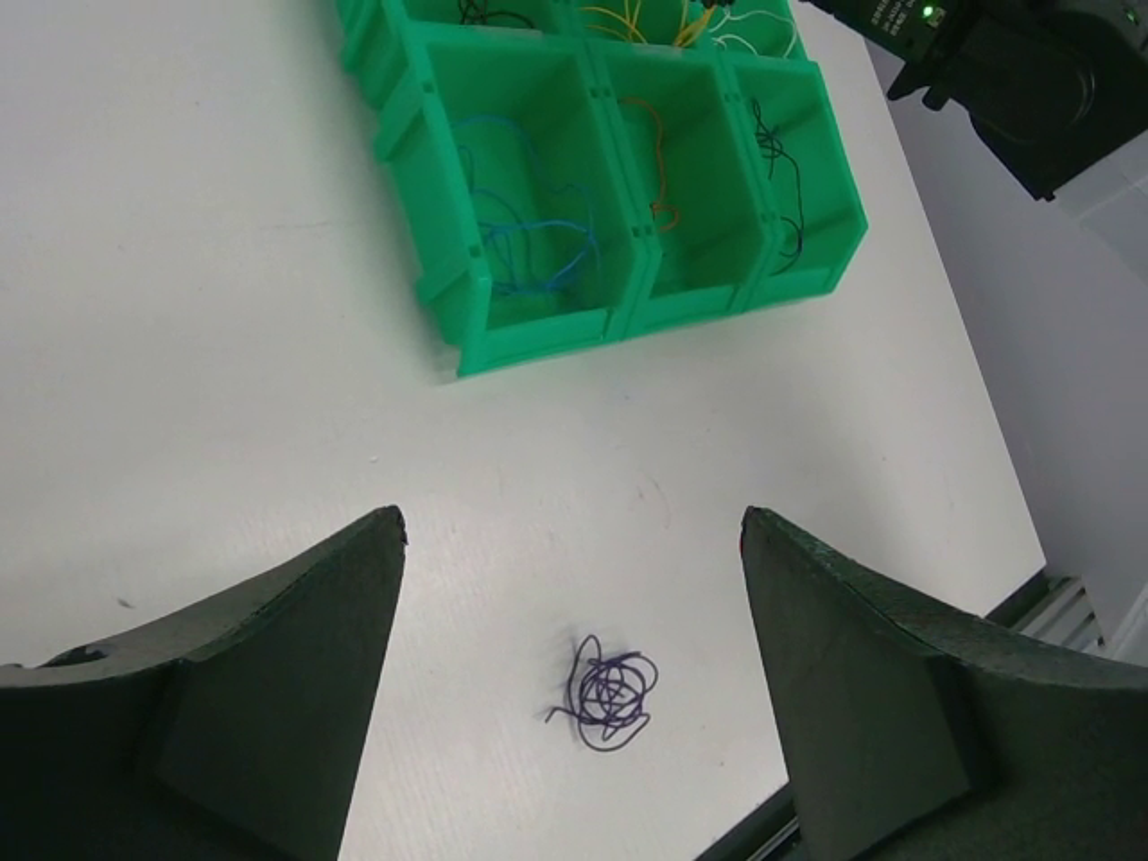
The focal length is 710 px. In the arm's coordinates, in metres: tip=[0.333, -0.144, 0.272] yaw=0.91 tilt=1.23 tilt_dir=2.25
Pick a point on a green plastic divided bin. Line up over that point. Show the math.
Green plastic divided bin: pixel (515, 106)
Where the gripper would land: (300, 588)
Gap right in the picture ≈ 0.094 m
Gap up in the picture ≈ 0.310 m
Picture right, in the arm's axes = (cos(yaw), sin(yaw)) = (cos(0.91), sin(0.91)) = (0.614, 0.790)
Picture up, in the arm's axes = (-sin(yaw), cos(yaw)) = (-0.790, 0.614)
Move = gap right * picture right + gap up * picture up = 0.094 * (0.614, 0.790) + 0.310 * (-0.790, 0.614) = (-0.187, 0.265) m
New position = tip + move = (0.333, -0.144) + (-0.187, 0.265) = (0.146, 0.121) m
Distance to move = sqrt((-0.187)^2 + 0.265^2) = 0.324 m
Lined up to begin with (within 0.02 m)? 0.324 >= 0.02, so no
